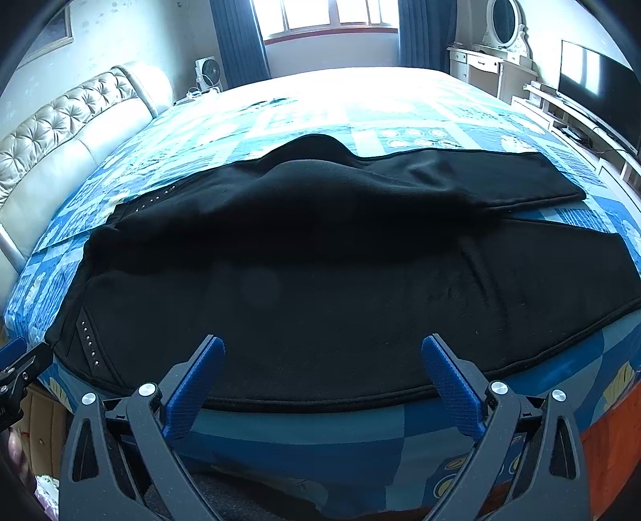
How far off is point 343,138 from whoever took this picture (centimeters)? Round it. The camera is 37 cm from point 343,138.
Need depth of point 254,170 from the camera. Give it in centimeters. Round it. Depth: 30 cm.
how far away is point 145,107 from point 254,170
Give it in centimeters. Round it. It's about 156 cm.
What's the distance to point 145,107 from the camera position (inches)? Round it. The depth is 40 in.
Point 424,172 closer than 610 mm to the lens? Yes.
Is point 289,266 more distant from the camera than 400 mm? No.
